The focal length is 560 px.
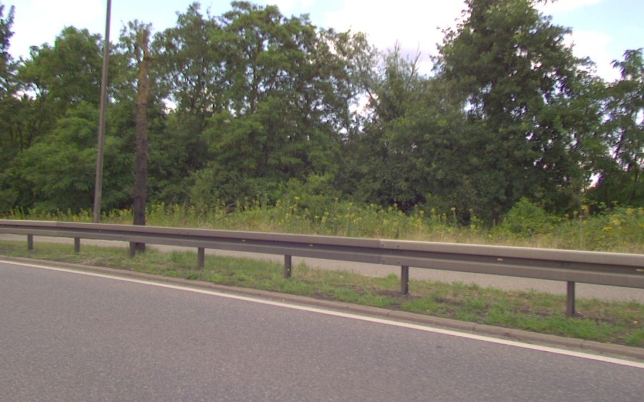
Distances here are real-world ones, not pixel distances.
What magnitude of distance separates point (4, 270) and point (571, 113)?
16.9 metres

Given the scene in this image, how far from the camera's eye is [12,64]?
38085mm

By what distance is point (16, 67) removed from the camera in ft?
123

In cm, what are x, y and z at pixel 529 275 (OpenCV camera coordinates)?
(213, 74, 584)

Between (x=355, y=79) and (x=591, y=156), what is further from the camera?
(x=355, y=79)

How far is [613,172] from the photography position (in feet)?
61.5

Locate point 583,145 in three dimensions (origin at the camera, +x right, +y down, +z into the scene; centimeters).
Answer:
(840, -175, 1821)

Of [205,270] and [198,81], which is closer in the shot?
[205,270]

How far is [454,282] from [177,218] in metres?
11.2

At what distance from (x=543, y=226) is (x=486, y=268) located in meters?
11.8

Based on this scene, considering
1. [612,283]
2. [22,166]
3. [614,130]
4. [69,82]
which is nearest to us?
[612,283]

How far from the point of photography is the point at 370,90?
32.8 m

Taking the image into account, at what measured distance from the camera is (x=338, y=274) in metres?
9.33

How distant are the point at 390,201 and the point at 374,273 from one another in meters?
16.5

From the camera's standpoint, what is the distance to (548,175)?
1947 cm

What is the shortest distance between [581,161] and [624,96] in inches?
144

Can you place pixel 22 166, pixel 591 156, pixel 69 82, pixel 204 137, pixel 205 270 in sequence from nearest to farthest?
1. pixel 205 270
2. pixel 591 156
3. pixel 204 137
4. pixel 69 82
5. pixel 22 166

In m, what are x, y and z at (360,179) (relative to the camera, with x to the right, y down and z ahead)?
(1.87, -1.03, 27.33)

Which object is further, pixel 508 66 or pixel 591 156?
pixel 508 66

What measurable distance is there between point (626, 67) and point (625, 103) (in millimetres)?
1515

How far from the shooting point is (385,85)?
99.9 feet

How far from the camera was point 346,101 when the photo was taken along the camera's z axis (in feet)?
95.7

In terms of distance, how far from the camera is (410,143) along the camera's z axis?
20.7 metres
